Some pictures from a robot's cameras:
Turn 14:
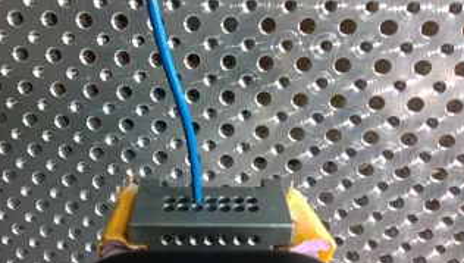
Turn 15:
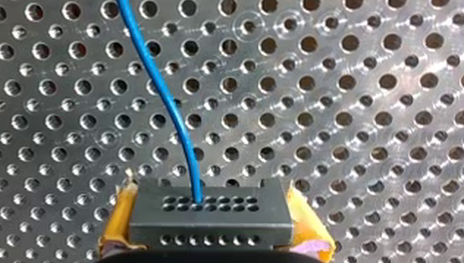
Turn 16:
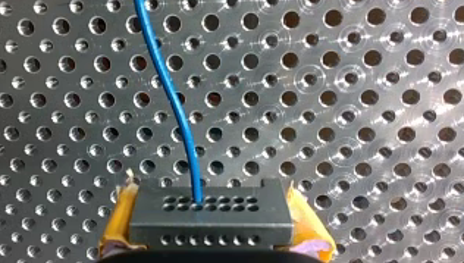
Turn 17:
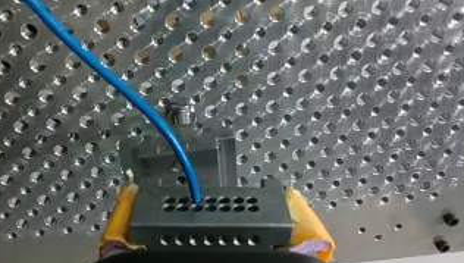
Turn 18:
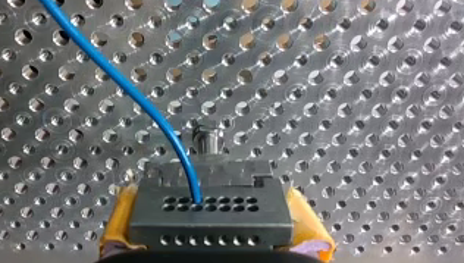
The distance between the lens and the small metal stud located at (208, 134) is 26.2 cm.
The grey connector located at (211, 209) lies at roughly 13.0 cm from the camera.
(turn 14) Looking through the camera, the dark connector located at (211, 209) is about 12.5 cm away.
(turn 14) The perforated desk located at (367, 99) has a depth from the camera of 24.4 cm.
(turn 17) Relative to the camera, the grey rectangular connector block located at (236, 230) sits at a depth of 11.9 cm.
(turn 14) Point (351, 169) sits 25.9 cm from the camera.
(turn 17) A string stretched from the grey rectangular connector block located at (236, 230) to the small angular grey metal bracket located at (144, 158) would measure 6.0 cm.
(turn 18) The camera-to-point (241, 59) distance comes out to 24.7 cm.
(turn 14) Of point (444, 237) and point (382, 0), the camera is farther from point (444, 237).
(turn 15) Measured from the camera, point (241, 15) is 22.3 cm away.
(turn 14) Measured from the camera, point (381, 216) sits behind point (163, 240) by 15.3 cm.
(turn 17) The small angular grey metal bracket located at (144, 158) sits 16.5 cm from the camera.
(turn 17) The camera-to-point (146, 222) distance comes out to 11.8 cm.
